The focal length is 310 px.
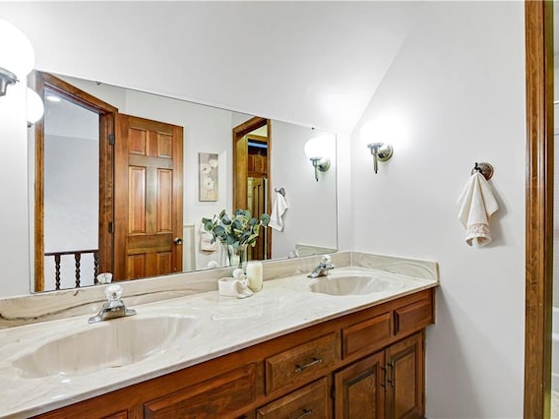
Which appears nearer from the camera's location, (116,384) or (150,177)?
(116,384)

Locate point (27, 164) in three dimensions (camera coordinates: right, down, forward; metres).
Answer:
(-0.95, -0.17, 1.14)

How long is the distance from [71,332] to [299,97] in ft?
5.34

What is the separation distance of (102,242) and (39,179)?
0.34m

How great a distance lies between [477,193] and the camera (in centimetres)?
158

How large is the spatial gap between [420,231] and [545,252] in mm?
568

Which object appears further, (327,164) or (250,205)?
(327,164)

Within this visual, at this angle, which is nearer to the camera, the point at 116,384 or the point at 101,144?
the point at 116,384

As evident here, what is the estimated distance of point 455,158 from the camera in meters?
1.73

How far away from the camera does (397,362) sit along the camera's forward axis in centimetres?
161

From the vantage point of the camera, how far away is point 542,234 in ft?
4.76

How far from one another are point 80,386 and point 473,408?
1.88 m

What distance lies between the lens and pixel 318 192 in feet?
7.10

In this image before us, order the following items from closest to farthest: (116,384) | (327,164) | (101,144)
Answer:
(116,384), (101,144), (327,164)

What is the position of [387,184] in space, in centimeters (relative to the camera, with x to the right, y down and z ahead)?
(70, -16, 204)

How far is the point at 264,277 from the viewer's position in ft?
5.92

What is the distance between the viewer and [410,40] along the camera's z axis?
6.17 feet

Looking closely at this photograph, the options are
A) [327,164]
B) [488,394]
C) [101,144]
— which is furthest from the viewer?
[327,164]

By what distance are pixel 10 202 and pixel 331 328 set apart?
51.2 inches

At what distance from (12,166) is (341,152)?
184cm

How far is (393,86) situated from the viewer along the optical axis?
1978 millimetres

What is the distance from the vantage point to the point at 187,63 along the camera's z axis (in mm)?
1430

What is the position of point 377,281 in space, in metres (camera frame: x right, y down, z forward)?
(0.59, 0.43, 1.88)
